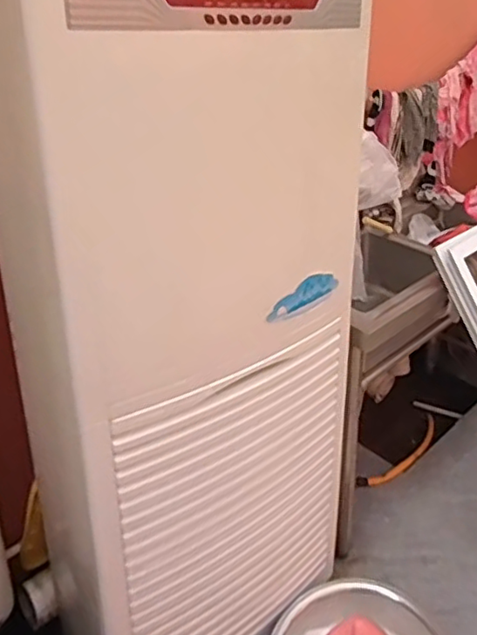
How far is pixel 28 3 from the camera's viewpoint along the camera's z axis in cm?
68.9

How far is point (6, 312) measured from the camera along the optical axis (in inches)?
48.16

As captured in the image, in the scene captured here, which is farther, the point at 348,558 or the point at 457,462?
the point at 457,462

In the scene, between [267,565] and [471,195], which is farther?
[471,195]

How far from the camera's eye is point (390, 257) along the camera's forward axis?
6.390 feet

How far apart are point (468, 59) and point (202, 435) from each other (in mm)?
1905

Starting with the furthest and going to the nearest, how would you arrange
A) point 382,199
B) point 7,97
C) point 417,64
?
1. point 417,64
2. point 382,199
3. point 7,97

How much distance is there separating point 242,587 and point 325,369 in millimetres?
554

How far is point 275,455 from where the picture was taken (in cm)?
135.5

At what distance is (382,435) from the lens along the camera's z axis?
8.461 feet

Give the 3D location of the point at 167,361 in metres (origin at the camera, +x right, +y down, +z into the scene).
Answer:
(-0.110, 0.063, 1.053)

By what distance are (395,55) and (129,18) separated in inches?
78.85

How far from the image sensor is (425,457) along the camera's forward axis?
216.6cm

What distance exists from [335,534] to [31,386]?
2.915ft

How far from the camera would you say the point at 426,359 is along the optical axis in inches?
101.36

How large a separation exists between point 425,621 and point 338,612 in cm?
21.8

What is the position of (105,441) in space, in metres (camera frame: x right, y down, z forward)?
(-0.203, 0.185, 1.038)

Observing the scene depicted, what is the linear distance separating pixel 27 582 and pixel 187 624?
0.470 meters

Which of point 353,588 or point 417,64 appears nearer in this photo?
point 353,588

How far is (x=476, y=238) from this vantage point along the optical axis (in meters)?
1.618

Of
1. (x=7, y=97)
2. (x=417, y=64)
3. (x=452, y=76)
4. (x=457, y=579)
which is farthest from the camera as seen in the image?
(x=417, y=64)

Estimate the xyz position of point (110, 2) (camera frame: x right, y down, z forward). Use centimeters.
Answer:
(-15.7, -39.6, 70.1)

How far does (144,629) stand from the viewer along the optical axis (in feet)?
4.297
